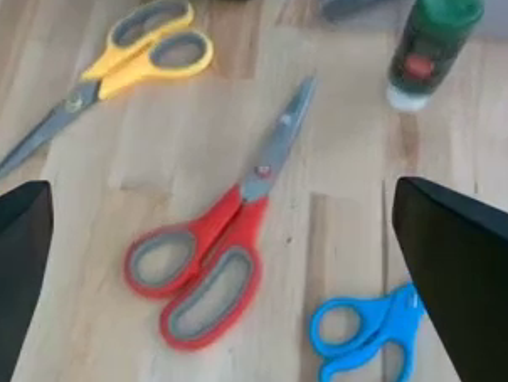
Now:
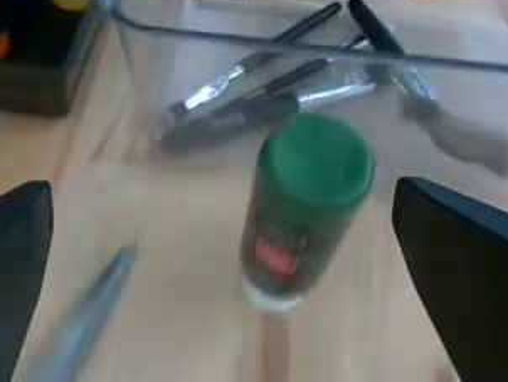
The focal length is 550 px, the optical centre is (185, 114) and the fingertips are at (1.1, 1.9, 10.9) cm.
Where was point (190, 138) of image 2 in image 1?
[345, 7]
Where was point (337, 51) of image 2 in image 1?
out of view
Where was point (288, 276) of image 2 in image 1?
[426, 76]
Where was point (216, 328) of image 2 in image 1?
[369, 123]
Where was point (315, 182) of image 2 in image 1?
[452, 13]
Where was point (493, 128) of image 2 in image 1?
out of view
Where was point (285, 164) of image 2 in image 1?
[432, 3]
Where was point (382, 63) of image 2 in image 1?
out of view
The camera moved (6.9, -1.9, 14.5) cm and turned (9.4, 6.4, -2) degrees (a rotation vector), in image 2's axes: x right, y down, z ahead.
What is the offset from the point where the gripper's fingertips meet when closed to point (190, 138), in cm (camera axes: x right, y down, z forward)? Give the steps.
In image 1: (345, 7)
Lens distortion: small
Without the rotation = (345, 7) rotated by (-9.4, -6.4, 2) degrees = (280, 104)
Shift in x = 280 - 190 = 90 px
Pixels from centre = 280 - 185 = 95 px
Depth = (focal length * move right - pixels from centre * move ahead) / shift = (550 * 6.9 - 95 * 14.5) / 90 = (3795 - 1377.5) / 90 = 2417.5 / 90 = 26.9 cm
Right of the camera = (x - centre x) * depth / focal length = (190 - 185) * 26.9 / 550 = 0.2 cm
Down from the camera = (y - centre y) * depth / focal length = (138 - 114) * 26.9 / 550 = 1.2 cm
From the fingertips = (right, down, depth) - fingertips = (0.2, 1.2, 26.9) - (1.1, 1.9, 10.9) = (-0.9, -0.7, 16.0) cm
If I closed now, would that point be between the fingertips? no
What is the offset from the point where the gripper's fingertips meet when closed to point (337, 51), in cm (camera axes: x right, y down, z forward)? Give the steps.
In image 1: out of view, so can't triangulate
Depth ≈ 18.1 cm
Right of the camera = (x - centre x) * depth / focal length = (337 - 185) * 18.1 / 550 = 5.0 cm
Down from the camera = (y - centre y) * depth / focal length = (51 - 114) * 18.1 / 550 = -2.1 cm
From the fingertips = (right, down, depth) - fingertips = (5.0, -2.1, 18.1) - (1.1, 1.9, 10.9) = (3.9, -4.0, 7.2) cm
If I closed now, would that point be between the fingertips? no
